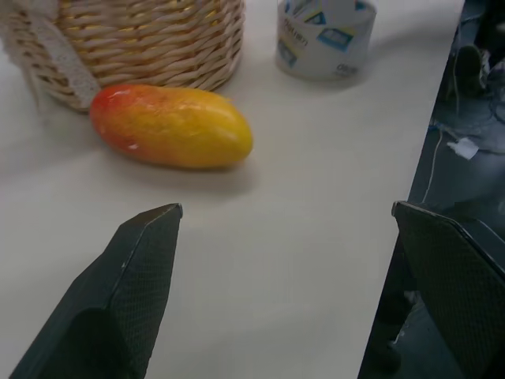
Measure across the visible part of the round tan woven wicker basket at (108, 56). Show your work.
True span ≈ 17.7 cm
Edge pixels: (9, 56), (239, 56)
Span in the image = 239 - 9 = 230 px
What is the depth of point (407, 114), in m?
0.259
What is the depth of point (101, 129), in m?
0.203
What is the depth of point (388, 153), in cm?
22.9
